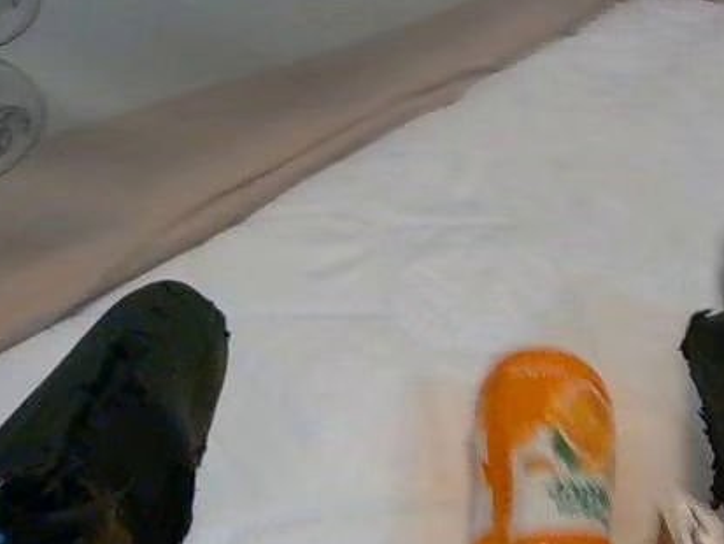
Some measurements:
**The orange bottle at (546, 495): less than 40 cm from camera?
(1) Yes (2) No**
1

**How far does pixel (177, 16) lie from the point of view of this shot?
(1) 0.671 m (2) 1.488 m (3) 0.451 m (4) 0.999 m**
3

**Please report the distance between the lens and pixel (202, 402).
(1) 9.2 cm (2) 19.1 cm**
1

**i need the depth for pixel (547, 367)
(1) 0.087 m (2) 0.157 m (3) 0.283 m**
3

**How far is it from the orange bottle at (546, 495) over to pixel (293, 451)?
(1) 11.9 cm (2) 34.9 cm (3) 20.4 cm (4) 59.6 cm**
1

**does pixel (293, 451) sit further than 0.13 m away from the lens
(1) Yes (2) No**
1

